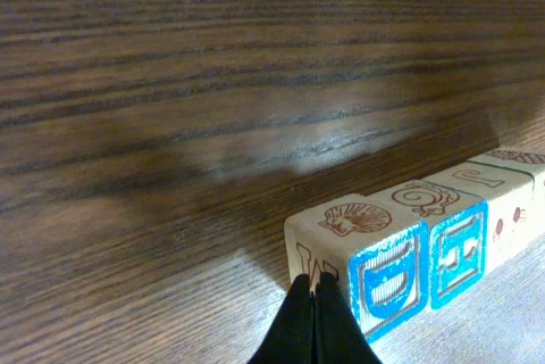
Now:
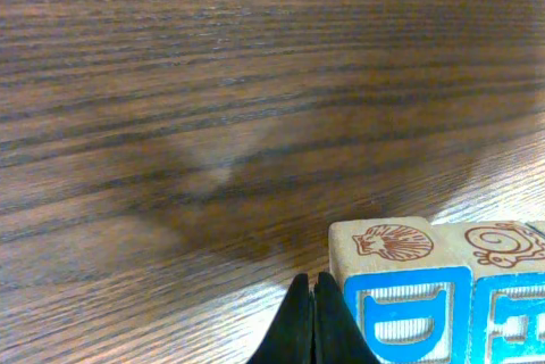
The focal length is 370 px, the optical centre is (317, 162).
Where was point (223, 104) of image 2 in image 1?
[101, 86]
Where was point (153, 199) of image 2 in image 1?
[22, 195]
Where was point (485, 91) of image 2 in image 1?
[413, 69]
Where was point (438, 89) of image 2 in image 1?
[360, 67]
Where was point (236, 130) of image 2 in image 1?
[121, 115]
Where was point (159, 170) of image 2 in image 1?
[26, 162]
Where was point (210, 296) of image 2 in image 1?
[105, 297]
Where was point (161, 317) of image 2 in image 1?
[45, 325]
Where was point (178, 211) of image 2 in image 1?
[56, 206]
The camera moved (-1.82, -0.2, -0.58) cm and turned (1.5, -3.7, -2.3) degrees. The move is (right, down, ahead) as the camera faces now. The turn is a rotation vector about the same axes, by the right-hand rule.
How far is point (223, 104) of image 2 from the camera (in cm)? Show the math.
In image 1: (101, 86)
Lens distortion: small
Without the rotation = (101, 86) rotated by (-1.5, 3.7, 2.3) degrees = (136, 91)
Shift in x = 136 - 223 = -87 px
Pixels from centre = 136 - 317 = -181 px
Depth = (focal length × move right - pixels from centre × move ahead) / shift = (370 × (-1.82) - (-181) × (-0.58)) / (-87) = (-673.4 - 104.98) / (-87) = -778.38 / (-87) = 8.9 cm
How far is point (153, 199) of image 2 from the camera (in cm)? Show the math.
In image 1: (22, 195)
Lens distortion: small
Without the rotation = (22, 195) rotated by (-1.5, 3.7, 2.3) degrees = (57, 192)
Shift in x = 57 - 153 = -96 px
Pixels from centre = 57 - 317 = -260 px
Depth = (focal length × move right - pixels from centre × move ahead) / shift = (370 × (-1.82) - (-260) × (-0.58)) / (-96) = (-673.4 - 150.8) / (-96) = -824.2 / (-96) = 8.6 cm
